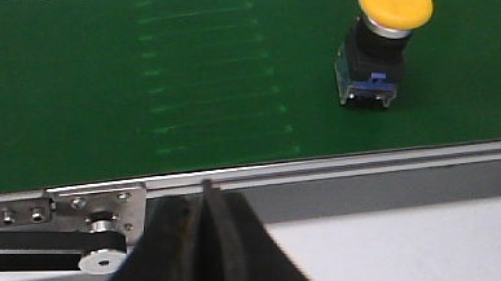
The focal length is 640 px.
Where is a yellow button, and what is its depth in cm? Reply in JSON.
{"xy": [394, 1], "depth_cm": 34.4}
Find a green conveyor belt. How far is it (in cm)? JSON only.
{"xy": [43, 92], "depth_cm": 37.9}
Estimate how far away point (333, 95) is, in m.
0.392
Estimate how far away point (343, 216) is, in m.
0.420
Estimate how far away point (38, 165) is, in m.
0.346
